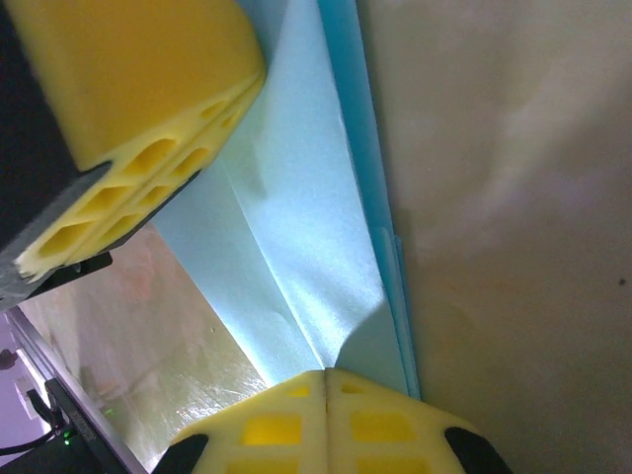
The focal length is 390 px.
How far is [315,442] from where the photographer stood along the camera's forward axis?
0.06 meters

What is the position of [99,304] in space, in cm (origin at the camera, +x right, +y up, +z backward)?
(-12.3, -3.7, -21.3)

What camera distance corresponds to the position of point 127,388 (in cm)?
22.0

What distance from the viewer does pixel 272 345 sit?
0.11 m

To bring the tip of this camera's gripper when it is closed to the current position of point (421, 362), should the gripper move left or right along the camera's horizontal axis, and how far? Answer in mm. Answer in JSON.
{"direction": "right", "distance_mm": 18}

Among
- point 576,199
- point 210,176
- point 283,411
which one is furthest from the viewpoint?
point 210,176

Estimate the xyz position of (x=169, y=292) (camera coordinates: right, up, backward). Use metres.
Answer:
(-0.057, -0.021, -0.146)

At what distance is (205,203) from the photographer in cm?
11.2

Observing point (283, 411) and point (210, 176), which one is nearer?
point (283, 411)

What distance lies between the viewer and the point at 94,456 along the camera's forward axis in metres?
0.30

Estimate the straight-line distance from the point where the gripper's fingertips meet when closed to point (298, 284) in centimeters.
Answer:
2.6

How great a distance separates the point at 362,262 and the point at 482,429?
1.49 inches

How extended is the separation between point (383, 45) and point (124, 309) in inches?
6.86

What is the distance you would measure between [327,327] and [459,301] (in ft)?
0.11

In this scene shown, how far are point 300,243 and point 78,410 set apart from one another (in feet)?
1.19

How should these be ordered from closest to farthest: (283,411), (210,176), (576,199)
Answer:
(576,199) < (283,411) < (210,176)

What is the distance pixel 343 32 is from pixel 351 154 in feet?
0.07

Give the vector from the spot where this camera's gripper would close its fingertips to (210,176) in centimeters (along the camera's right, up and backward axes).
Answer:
(-3.2, 5.4, -1.4)

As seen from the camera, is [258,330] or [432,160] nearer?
[432,160]

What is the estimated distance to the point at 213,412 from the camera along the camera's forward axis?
147 millimetres

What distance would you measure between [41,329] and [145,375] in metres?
0.25

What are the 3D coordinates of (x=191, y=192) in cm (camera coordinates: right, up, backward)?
(-3.8, 1.4, -11.5)

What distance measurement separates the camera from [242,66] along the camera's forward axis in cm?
7.1

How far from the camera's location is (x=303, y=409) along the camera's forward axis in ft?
0.23

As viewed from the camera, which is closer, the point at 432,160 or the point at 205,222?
the point at 432,160

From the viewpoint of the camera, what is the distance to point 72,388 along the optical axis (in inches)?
13.30

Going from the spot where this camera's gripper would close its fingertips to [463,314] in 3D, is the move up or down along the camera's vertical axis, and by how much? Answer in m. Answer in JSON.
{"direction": "up", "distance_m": 0.023}
